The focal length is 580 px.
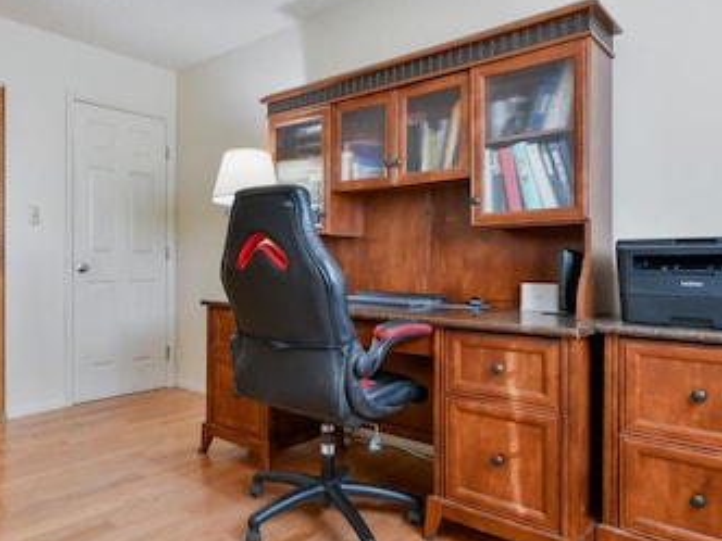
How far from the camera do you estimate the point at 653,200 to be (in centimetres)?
241

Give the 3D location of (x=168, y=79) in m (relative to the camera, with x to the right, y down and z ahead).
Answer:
(-1.45, -1.43, 4.08)

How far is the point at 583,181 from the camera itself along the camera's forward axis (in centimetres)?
222

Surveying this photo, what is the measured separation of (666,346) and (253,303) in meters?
1.21

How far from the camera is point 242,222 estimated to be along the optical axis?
187 cm

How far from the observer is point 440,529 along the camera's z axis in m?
2.16

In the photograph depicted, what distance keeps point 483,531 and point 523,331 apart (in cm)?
69

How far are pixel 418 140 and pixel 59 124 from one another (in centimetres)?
232

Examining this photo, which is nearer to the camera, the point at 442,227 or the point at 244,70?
the point at 442,227

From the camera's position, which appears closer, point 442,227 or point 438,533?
point 438,533

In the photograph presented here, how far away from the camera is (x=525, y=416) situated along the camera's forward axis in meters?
1.94

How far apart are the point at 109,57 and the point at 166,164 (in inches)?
32.6

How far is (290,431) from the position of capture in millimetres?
2732

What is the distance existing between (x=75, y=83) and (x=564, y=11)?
286cm

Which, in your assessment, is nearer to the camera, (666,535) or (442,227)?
(666,535)

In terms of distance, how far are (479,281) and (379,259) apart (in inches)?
20.1

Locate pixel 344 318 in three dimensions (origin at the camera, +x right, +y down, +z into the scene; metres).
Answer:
(-0.07, 0.15, 1.86)

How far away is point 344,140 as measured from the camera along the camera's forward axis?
283 cm

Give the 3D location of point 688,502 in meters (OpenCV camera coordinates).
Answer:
(0.86, 0.64, 1.85)

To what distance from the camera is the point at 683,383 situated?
6.05 feet

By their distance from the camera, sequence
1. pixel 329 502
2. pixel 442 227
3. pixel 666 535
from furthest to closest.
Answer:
pixel 442 227, pixel 329 502, pixel 666 535

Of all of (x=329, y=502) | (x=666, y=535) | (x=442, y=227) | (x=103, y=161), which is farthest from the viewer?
(x=103, y=161)

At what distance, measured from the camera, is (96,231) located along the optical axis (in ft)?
11.9
